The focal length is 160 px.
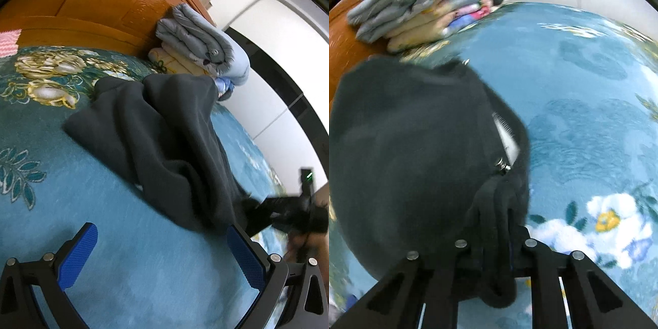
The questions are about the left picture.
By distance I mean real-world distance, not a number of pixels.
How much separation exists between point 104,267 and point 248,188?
0.480 metres

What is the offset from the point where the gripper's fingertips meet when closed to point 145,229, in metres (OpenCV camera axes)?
(-0.019, 0.030, 0.043)

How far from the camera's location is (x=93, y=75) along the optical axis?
332 millimetres

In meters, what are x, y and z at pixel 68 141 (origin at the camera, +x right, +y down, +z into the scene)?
(-0.127, -0.033, 0.178)

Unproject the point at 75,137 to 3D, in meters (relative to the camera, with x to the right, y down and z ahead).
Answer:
(-0.121, -0.039, 0.186)

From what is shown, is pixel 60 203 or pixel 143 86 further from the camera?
pixel 143 86

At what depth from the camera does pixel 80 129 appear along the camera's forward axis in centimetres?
18.7

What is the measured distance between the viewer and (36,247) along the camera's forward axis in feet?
0.280

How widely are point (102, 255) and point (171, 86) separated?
0.911 feet

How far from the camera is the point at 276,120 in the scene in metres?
1.279

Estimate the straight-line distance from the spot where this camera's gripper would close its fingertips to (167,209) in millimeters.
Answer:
73

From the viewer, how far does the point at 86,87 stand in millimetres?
286

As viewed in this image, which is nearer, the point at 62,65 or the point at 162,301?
the point at 162,301

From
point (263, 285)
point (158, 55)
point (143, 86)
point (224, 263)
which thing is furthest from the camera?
point (158, 55)

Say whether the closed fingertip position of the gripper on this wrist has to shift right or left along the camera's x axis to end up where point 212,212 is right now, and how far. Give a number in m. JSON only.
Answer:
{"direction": "right", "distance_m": 0.070}

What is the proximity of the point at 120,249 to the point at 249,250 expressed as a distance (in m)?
0.121

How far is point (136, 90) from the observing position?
25.3 centimetres

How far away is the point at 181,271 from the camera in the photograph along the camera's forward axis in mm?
158

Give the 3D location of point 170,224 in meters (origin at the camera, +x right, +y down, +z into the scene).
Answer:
(0.009, 0.080, 0.198)

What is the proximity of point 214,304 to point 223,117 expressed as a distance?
3.284 feet

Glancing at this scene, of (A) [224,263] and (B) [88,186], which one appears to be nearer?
(B) [88,186]

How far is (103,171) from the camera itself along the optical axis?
185 mm

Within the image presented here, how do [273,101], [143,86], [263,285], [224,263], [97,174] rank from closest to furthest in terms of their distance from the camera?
[263,285]
[97,174]
[224,263]
[143,86]
[273,101]

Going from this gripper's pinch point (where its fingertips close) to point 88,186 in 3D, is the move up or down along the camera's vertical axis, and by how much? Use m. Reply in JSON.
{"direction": "up", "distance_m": 0.022}

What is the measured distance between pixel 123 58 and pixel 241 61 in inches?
22.29

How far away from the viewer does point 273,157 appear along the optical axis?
1412 mm

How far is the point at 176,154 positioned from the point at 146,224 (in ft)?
0.348
